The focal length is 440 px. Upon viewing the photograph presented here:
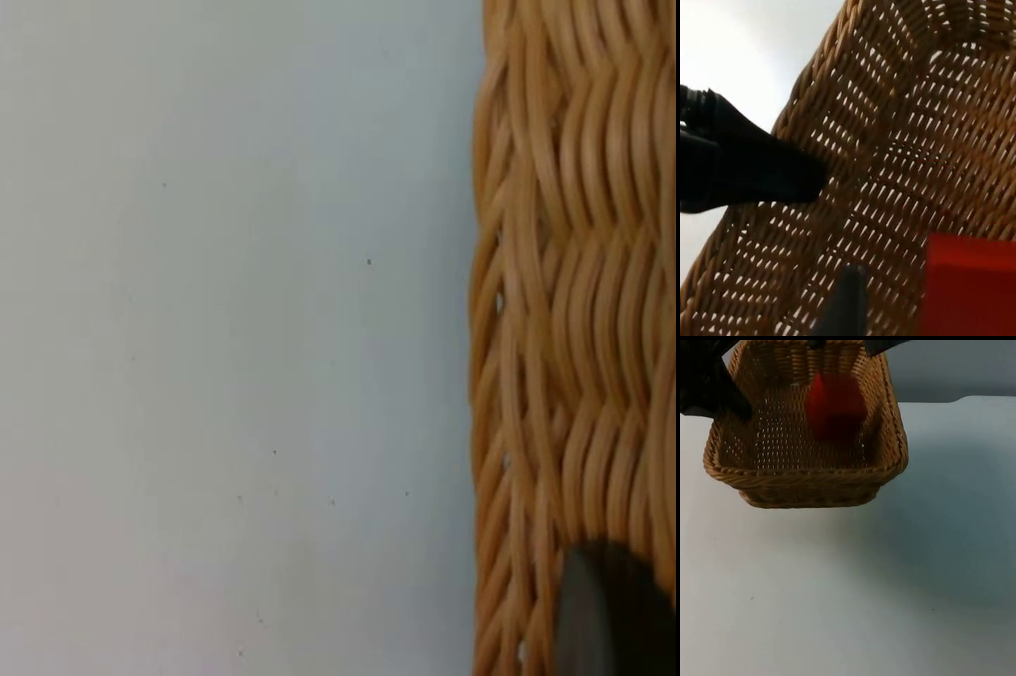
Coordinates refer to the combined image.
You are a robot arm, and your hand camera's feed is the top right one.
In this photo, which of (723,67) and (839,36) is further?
(723,67)

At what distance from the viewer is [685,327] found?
22.5 centimetres

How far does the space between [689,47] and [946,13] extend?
12.49 inches

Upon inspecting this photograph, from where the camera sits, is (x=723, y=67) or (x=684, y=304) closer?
(x=684, y=304)

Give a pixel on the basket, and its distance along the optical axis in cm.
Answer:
[895,159], 29.3 cm

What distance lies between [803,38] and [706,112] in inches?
11.01

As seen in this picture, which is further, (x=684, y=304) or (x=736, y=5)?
(x=736, y=5)

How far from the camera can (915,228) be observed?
28.7cm

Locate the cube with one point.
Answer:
(985, 285)

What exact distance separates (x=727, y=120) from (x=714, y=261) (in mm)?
78

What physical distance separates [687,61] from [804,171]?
327 mm

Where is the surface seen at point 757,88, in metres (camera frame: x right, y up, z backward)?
(-0.091, 0.080, -0.449)

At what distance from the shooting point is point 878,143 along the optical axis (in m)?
0.294

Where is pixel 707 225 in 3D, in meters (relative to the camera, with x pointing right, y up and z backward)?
(-0.132, -0.055, -0.417)

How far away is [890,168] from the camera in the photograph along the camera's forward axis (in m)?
0.293

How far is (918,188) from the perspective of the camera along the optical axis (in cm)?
28.9

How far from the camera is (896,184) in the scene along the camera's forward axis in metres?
0.291

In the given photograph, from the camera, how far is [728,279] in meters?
0.241

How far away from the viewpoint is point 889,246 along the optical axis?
0.940 feet
